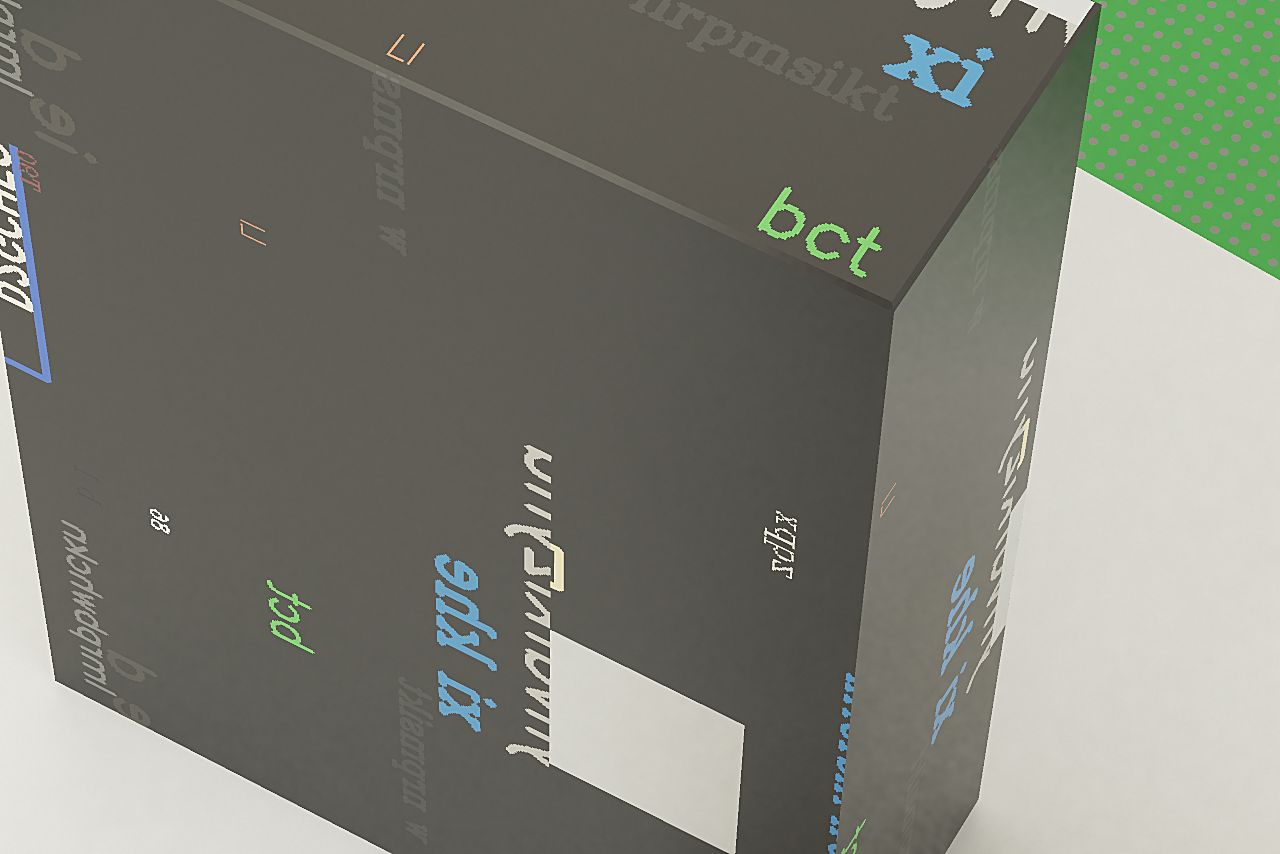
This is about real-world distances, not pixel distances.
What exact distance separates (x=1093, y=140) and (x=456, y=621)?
3.961 ft

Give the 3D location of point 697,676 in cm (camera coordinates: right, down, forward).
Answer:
(0.9, 3.7, 69.0)

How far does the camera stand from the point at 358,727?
76.0cm

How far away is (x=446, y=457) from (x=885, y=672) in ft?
0.237

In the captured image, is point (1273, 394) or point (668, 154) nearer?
point (668, 154)

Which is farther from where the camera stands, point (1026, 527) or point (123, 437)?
point (1026, 527)

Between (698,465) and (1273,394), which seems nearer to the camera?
(698,465)

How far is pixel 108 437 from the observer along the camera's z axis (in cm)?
73.1

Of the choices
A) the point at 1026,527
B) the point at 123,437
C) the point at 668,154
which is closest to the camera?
the point at 668,154

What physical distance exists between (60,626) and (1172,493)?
0.202 meters

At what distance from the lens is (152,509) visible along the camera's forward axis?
74.1 cm

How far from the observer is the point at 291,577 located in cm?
73.4

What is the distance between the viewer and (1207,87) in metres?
1.913

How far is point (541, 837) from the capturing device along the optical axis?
29.74 inches

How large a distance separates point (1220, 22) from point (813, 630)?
130.4 cm

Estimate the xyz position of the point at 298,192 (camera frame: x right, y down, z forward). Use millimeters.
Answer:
(-48, -33, 648)

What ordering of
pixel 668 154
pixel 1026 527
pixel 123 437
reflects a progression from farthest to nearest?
pixel 1026 527
pixel 123 437
pixel 668 154

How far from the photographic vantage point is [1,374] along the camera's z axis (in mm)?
847

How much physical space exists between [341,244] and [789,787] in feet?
0.374

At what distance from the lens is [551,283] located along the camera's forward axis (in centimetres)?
63.2

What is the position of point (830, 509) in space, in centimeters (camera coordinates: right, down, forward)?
(2.6, 1.1, 63.7)

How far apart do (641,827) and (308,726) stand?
0.067m

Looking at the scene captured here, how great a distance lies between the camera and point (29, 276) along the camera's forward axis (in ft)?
2.316
